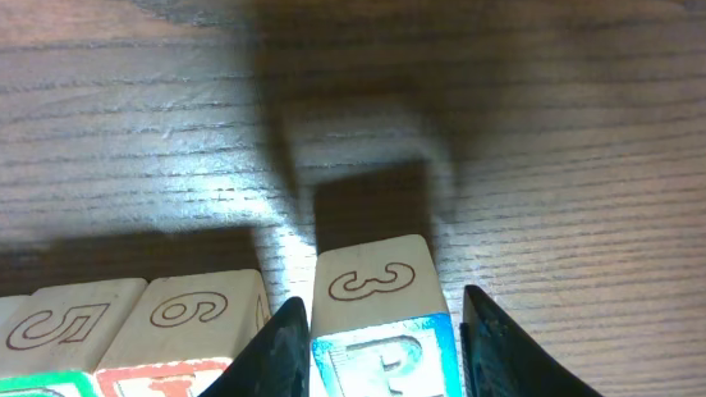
How far laterally do the gripper fingers have to travel to be aligned with the block @ x=384, y=350? 0.3 cm to the right
Relative to the hand, does the wooden cube @ x=35, y=361 fall on the left or right? left
